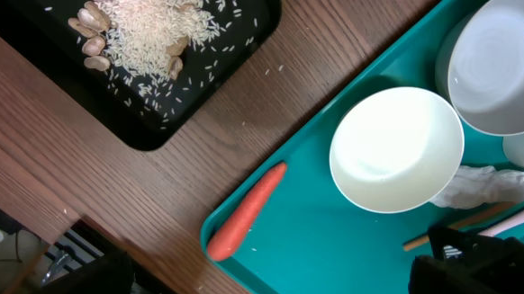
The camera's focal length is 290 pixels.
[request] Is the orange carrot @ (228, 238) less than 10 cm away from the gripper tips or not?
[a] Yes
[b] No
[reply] b
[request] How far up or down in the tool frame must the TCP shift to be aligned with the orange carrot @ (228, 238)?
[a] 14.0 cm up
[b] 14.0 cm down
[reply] b
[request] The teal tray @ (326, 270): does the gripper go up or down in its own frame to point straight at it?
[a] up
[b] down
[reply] b
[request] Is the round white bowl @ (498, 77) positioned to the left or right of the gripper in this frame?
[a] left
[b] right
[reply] b
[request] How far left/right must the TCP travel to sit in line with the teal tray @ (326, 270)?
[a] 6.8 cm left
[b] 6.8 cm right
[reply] b
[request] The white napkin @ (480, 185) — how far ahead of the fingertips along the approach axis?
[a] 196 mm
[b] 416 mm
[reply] a
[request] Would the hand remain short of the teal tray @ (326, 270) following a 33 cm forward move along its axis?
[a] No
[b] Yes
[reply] a
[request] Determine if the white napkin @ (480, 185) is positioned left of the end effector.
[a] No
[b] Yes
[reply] a
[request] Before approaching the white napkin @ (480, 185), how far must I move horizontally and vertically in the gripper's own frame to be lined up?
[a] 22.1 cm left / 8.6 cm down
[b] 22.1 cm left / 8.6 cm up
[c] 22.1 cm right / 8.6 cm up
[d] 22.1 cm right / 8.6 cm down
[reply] d
